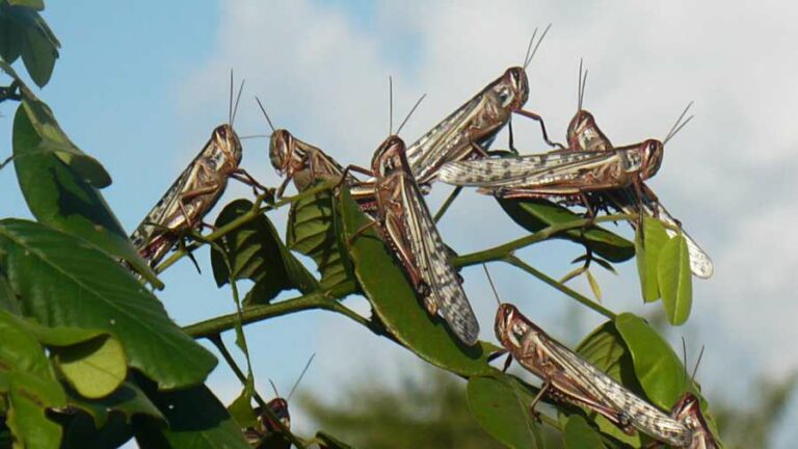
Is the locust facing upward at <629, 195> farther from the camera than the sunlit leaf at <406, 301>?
yes
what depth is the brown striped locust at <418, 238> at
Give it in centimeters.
about 55.6 centimeters
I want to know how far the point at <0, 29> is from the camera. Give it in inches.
about 20.5 inches
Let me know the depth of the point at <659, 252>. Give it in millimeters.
about 582 millimeters
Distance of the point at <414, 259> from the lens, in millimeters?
about 527 millimeters
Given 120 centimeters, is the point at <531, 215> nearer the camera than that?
yes
